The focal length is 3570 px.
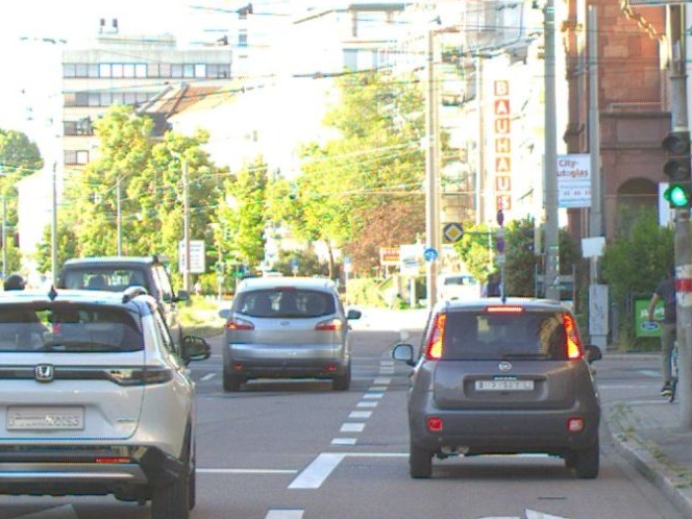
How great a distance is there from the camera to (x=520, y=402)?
2932cm

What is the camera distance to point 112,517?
23.2m

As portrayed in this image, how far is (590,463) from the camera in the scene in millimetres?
30931

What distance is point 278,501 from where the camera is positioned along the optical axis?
25506 mm

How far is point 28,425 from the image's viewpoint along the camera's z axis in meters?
21.5

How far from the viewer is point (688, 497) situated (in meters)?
26.3

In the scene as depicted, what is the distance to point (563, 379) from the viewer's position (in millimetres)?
29245

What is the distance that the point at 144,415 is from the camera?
2164 centimetres

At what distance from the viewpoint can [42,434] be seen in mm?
21558
